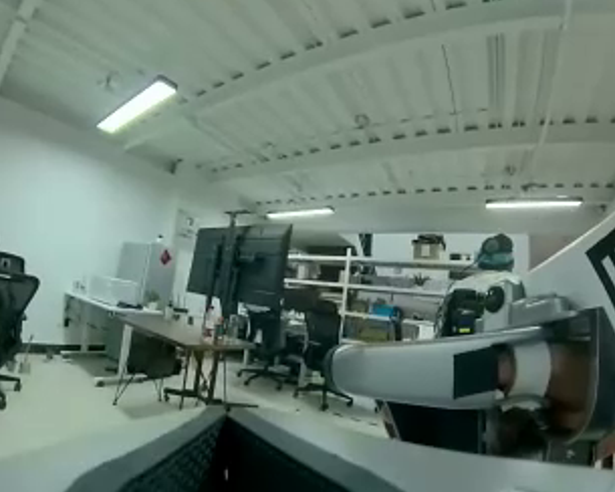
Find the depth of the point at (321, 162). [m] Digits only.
3.693
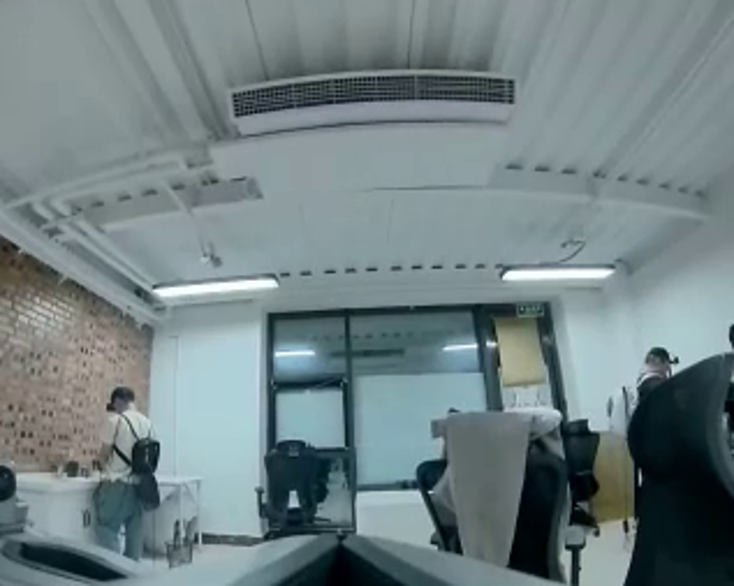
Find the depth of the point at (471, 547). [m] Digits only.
0.816
